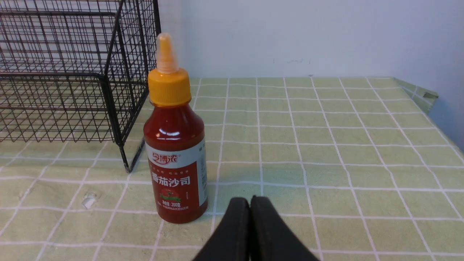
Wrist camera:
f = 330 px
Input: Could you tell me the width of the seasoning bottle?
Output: Something like 5.1cm.
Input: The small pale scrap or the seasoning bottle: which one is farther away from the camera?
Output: The more distant is the small pale scrap.
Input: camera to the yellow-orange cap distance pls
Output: The camera is 24.7cm from the yellow-orange cap.
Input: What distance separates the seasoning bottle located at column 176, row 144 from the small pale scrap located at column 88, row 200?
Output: It's about 14.2cm.
